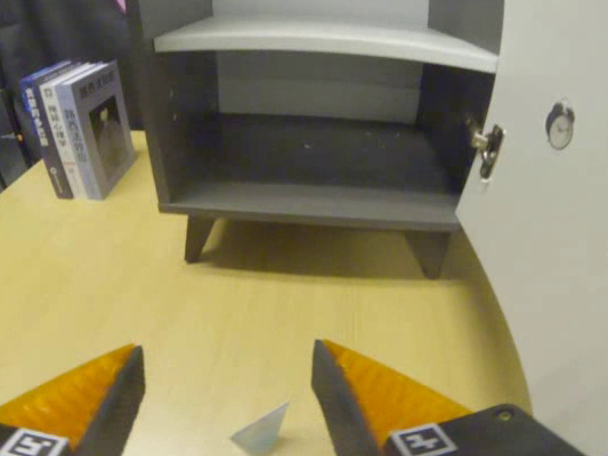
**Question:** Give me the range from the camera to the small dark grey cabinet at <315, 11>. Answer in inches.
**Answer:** 19.0 inches, roughly.

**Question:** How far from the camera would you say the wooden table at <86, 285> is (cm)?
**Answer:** The depth is 44.1 centimetres.

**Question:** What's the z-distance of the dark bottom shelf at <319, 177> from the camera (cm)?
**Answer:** Depth: 46.7 centimetres.

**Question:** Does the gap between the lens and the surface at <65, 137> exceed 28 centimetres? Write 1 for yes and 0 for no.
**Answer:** 1

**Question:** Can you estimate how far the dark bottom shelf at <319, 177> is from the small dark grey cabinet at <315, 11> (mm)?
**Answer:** Looks like 303 millimetres.

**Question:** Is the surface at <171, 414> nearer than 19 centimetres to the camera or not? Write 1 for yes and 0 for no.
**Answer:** 0

